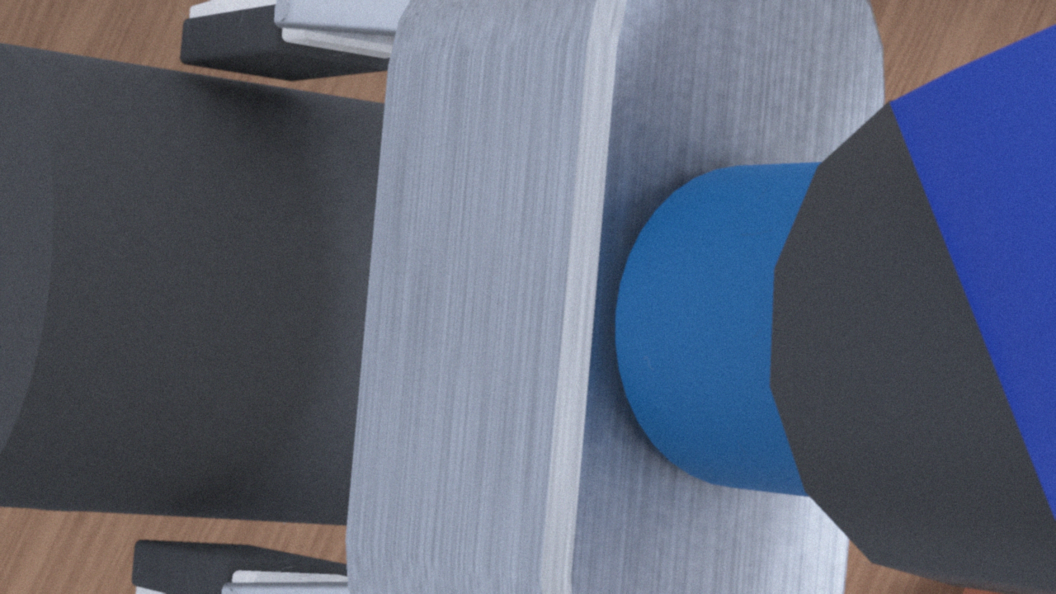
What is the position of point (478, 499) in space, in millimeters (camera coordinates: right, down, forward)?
(-7, 29, 386)

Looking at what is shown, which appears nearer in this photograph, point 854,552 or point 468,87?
point 468,87

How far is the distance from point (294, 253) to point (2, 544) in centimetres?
37.8

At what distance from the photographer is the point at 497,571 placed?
0.380 metres

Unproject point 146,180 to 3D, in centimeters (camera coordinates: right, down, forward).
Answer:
(-7.0, -2.1, 48.5)

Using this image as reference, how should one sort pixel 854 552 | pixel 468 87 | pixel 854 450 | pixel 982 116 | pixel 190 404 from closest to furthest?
pixel 982 116 < pixel 854 450 < pixel 468 87 < pixel 190 404 < pixel 854 552

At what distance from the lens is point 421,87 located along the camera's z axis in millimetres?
411

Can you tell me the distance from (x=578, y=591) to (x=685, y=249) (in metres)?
0.051

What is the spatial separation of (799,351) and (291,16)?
180 mm

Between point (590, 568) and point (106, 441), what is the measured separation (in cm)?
14.6

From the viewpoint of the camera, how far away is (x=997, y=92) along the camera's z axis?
10.47 inches

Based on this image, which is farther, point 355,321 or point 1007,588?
point 355,321

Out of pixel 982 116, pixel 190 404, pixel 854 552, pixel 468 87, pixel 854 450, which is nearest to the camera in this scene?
pixel 982 116

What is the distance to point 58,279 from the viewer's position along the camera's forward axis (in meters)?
0.472

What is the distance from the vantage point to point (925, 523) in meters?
0.317

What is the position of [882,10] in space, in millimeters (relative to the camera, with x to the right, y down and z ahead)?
(113, -92, 849)

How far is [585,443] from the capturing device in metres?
0.371

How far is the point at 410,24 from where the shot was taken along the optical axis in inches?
16.43

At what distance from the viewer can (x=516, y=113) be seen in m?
0.388

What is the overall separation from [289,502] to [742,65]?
0.176 meters

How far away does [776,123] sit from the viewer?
39.0 cm

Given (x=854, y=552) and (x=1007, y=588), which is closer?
(x=1007, y=588)

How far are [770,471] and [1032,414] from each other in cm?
7.8
